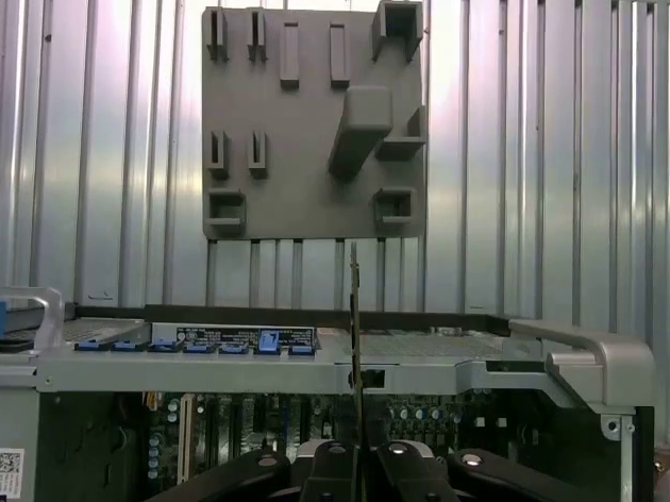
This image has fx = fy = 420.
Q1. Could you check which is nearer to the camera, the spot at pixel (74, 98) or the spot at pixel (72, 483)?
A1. spot at pixel (72, 483)

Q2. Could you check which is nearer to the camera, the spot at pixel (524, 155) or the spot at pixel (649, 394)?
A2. spot at pixel (649, 394)

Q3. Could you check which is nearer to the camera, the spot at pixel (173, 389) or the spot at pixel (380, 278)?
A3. spot at pixel (173, 389)

